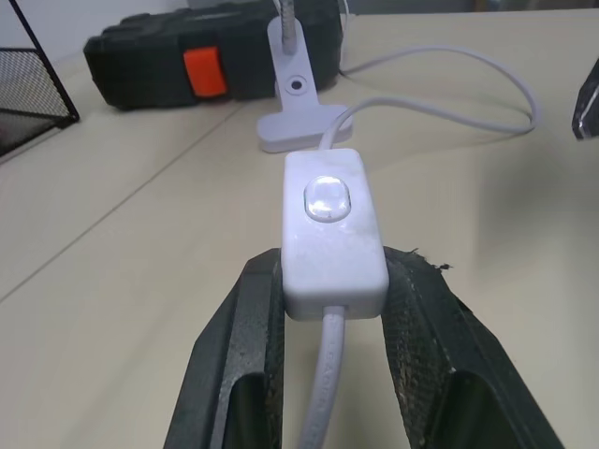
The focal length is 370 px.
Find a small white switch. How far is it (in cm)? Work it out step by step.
Position in the image: (328, 203)
Edge pixels: (304, 199), (349, 199)
Size in the image = 349 - 304 = 45 px
Real size ~ 1.1 cm
Distance from the camera = focal length * real size / size in the image = 370 * 1.1 / 45 = 9.0 cm
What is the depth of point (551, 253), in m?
0.18
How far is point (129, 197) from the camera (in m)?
0.26
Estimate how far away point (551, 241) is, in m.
0.18
